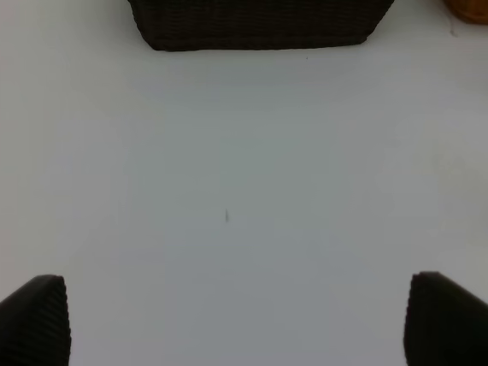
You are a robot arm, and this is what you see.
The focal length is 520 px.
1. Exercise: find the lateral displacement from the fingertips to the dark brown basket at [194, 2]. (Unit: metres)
0.028 m left
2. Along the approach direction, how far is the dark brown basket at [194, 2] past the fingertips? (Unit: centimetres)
39.7 cm
